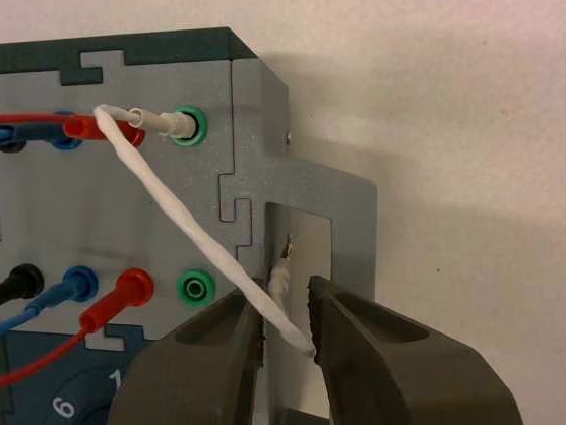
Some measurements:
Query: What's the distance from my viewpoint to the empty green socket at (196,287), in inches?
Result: roughly 6.1 inches
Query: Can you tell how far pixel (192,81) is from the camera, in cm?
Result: roughly 14.2 centimetres
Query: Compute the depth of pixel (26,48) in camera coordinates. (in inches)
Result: roughly 5.8 inches
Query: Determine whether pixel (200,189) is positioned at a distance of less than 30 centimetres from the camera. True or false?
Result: true
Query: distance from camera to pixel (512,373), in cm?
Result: roughly 23.0 centimetres
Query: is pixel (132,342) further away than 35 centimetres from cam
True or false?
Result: false
